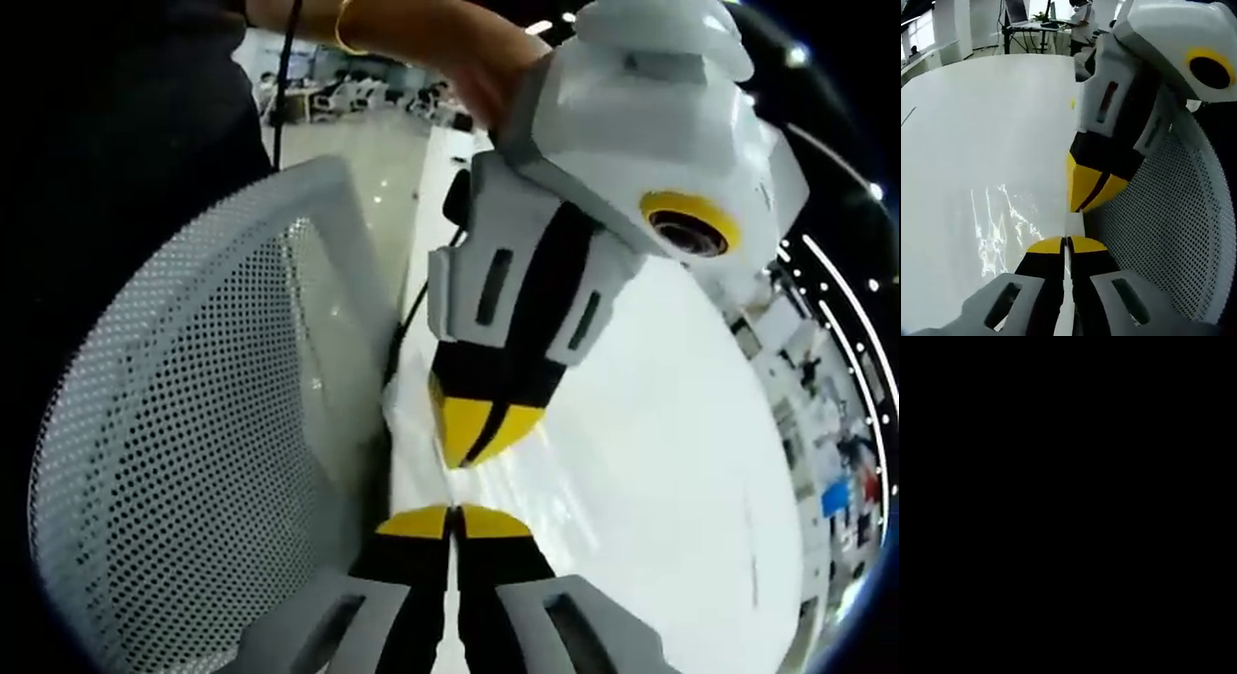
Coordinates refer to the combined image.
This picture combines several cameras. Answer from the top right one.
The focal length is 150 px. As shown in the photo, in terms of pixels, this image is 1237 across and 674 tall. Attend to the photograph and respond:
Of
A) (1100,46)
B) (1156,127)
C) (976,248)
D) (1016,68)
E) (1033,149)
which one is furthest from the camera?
(1016,68)

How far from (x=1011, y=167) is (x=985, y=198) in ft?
0.21

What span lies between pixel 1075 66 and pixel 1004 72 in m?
0.28

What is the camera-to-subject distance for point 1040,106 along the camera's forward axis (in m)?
0.32

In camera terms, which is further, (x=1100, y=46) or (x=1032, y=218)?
(x=1032, y=218)

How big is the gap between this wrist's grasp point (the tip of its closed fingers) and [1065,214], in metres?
0.08

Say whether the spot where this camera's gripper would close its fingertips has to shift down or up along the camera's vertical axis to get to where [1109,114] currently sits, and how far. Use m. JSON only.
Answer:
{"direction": "up", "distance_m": 0.083}

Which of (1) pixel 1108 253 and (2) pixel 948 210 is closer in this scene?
(1) pixel 1108 253

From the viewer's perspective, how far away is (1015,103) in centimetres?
31.3

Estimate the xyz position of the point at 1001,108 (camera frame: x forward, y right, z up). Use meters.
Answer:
(0.298, -0.155, 0.139)

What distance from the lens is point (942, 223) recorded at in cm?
15.3

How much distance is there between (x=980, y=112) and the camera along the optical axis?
28.4cm

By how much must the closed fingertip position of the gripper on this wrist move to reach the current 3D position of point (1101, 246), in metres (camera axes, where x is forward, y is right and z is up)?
(-0.039, 0.029, 0.000)

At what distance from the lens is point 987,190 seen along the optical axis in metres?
0.20

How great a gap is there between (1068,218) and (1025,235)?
0.211ft

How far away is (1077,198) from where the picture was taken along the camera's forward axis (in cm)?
10.9

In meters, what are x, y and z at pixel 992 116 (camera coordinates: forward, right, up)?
(0.280, -0.165, 0.113)

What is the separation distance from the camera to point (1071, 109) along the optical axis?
1.068 feet

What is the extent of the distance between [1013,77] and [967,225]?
43.2cm

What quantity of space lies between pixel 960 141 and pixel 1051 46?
1.98m

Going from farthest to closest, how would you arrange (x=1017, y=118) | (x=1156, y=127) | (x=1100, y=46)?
(x=1017, y=118) > (x=1156, y=127) > (x=1100, y=46)

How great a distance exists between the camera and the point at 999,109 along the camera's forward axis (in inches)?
11.60

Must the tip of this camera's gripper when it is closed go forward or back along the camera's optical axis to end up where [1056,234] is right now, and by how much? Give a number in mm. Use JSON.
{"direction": "forward", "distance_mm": 61}

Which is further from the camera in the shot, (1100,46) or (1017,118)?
(1017,118)

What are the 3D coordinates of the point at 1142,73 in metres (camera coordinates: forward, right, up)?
(0.070, 0.046, 0.058)

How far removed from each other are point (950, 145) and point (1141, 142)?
0.32 m

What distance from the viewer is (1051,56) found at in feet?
1.77
